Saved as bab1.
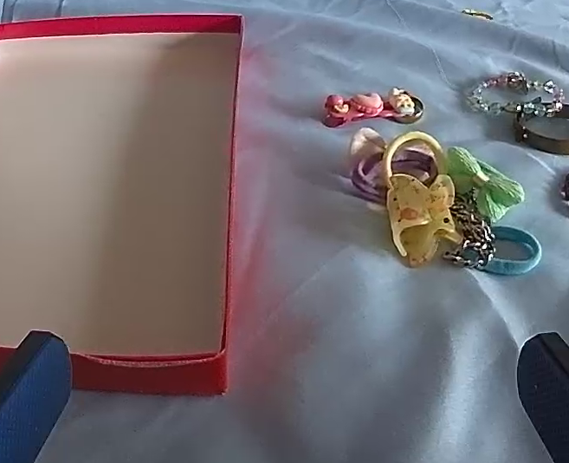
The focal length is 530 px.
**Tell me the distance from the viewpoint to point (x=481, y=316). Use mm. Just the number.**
207

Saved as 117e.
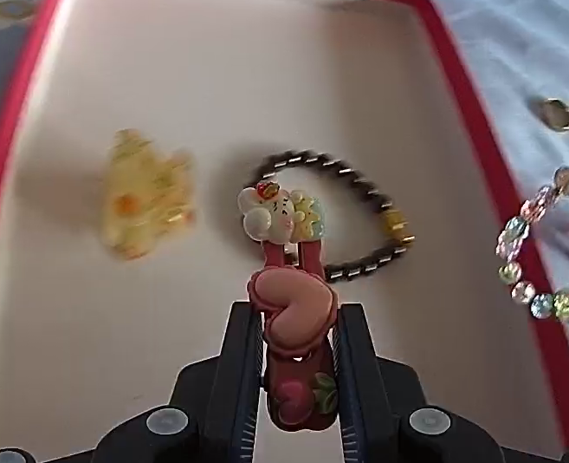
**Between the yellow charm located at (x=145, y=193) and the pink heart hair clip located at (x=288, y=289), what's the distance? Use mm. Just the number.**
83

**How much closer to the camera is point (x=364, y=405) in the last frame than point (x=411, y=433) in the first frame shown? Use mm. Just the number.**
83

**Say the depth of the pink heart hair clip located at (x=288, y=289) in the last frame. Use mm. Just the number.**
119

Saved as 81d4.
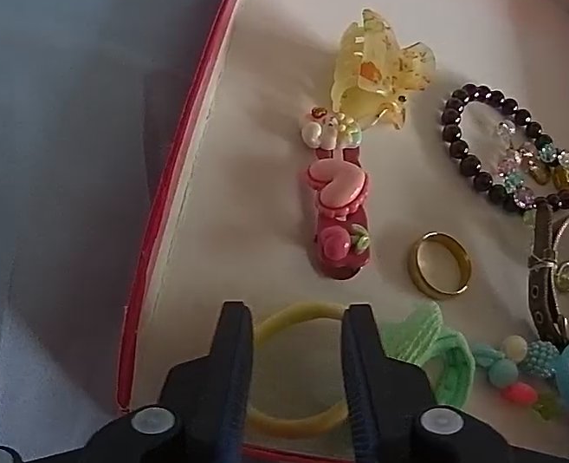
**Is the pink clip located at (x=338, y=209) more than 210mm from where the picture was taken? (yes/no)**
No

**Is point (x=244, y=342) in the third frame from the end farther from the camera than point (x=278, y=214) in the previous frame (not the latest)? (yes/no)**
Yes

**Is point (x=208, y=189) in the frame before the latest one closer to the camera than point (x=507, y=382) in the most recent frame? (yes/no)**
No

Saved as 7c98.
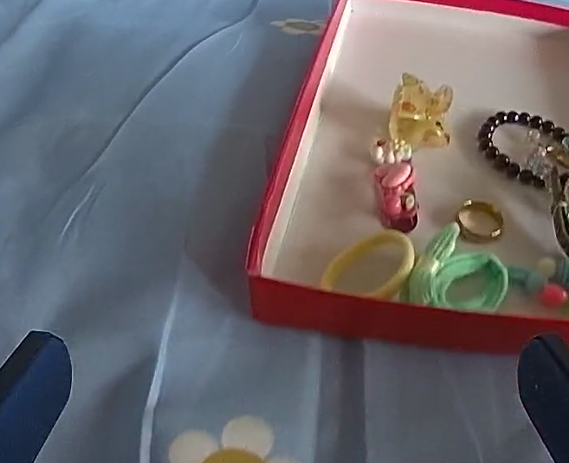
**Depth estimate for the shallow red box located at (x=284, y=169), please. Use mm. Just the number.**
229

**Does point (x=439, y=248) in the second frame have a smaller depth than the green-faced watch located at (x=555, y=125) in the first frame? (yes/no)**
Yes

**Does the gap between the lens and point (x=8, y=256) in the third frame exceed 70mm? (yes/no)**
Yes

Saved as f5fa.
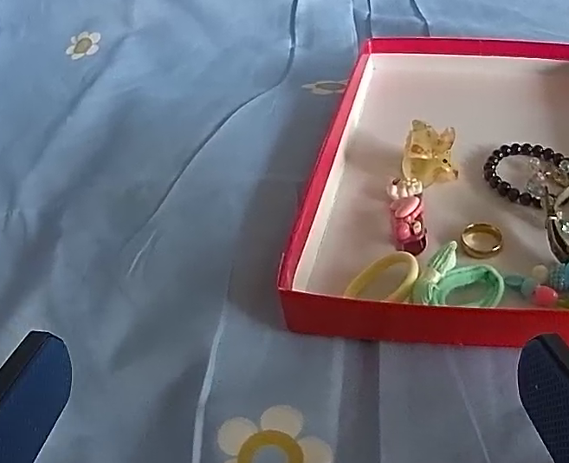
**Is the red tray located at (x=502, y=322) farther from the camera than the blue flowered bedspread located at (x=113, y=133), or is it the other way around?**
blue flowered bedspread

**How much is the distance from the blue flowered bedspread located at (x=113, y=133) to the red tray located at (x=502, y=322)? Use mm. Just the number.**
346

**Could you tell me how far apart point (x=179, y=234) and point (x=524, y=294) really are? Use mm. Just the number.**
187

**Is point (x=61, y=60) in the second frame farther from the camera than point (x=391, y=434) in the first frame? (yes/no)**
Yes

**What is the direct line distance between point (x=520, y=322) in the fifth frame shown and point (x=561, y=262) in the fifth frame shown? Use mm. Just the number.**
63

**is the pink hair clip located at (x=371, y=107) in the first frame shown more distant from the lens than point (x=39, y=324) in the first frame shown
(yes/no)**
Yes

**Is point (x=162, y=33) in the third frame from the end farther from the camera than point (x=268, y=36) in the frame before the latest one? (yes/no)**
No

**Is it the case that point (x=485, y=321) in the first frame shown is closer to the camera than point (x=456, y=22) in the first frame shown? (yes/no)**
Yes

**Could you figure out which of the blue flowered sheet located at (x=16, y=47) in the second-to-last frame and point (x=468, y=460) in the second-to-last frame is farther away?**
blue flowered sheet located at (x=16, y=47) in the second-to-last frame

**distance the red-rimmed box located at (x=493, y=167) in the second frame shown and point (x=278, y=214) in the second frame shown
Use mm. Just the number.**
146

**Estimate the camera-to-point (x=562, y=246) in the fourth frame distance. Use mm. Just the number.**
216

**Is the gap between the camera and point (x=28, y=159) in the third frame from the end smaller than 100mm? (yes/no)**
No

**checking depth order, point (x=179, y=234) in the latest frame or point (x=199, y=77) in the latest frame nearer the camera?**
point (x=179, y=234) in the latest frame

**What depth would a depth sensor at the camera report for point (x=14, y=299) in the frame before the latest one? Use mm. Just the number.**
213

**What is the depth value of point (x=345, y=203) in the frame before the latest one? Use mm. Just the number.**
245

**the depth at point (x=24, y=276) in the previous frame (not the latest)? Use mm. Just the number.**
219

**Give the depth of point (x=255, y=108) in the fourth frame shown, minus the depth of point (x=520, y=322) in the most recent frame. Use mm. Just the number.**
84

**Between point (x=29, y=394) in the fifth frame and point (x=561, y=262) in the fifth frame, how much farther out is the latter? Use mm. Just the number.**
153

